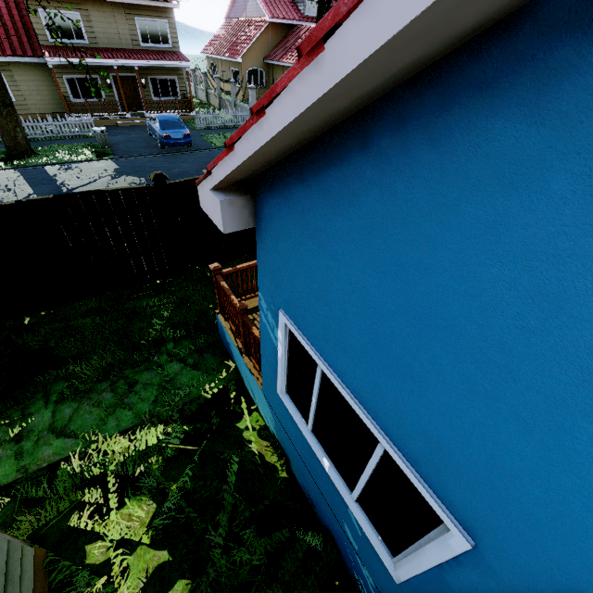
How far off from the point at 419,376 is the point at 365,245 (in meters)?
0.71

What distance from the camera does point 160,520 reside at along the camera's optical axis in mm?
3936

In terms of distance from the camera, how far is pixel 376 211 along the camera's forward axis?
1384 mm

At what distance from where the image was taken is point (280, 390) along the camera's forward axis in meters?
3.54

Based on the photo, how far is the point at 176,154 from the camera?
53.9ft

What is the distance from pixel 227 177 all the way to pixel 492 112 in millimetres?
1705

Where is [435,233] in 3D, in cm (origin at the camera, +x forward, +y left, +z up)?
(116, -54, 24)

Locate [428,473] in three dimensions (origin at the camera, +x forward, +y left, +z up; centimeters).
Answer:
(166, -74, -99)

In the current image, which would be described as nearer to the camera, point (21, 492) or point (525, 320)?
point (525, 320)

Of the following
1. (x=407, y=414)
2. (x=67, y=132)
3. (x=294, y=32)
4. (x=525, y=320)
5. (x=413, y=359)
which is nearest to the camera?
(x=525, y=320)

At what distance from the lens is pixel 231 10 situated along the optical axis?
3228 centimetres

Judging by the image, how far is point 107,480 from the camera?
167 inches

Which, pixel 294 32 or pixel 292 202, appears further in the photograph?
pixel 294 32

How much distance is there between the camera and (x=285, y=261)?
238 cm

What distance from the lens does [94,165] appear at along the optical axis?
14.4 metres

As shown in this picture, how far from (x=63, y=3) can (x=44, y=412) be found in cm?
2410

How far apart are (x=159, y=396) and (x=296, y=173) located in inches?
186

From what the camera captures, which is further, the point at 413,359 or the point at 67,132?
the point at 67,132

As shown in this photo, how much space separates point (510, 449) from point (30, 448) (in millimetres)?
5985

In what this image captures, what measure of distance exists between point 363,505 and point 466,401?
76.2 inches

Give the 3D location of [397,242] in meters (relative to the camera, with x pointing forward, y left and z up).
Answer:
(1.34, -0.45, 0.24)

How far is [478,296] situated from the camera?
1.09 m

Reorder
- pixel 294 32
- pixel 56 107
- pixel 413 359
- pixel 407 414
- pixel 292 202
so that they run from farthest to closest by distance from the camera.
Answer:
pixel 294 32 > pixel 56 107 > pixel 292 202 > pixel 407 414 > pixel 413 359
